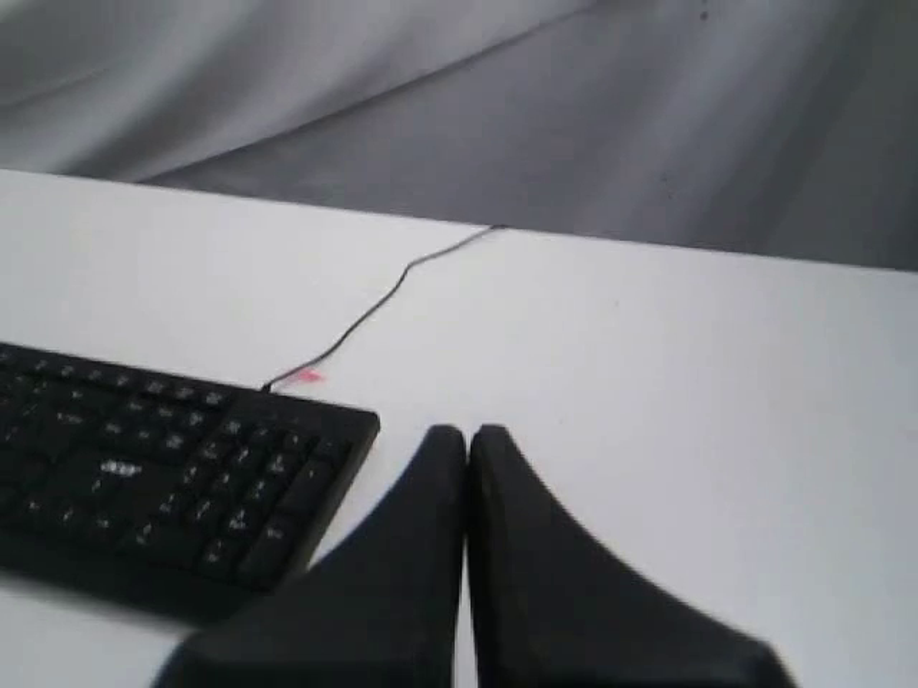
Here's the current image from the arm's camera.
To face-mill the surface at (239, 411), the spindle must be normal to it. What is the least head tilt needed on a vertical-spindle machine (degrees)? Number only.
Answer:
1
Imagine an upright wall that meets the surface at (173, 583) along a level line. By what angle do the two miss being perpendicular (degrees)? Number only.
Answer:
29
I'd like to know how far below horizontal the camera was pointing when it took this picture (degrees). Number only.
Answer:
32
